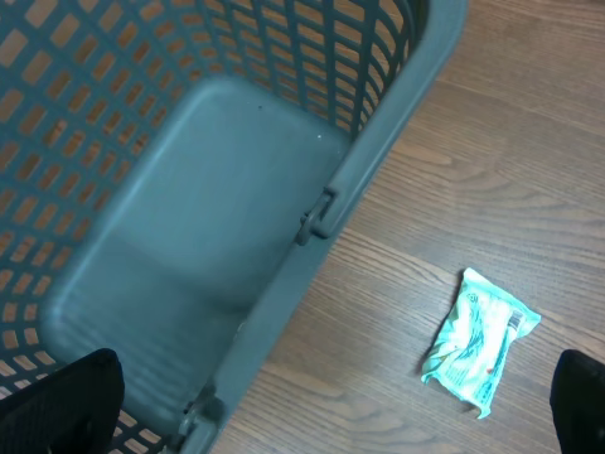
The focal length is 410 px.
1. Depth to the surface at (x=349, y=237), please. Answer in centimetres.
45.8cm, roughly.
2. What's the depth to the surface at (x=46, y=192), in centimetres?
39.0cm.
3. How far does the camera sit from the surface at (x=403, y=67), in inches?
It's roughly 7.5in from the lens.
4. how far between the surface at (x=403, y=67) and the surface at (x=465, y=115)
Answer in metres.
My estimate is 0.317m.
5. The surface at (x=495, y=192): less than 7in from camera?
No.
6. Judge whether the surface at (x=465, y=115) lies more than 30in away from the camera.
No.
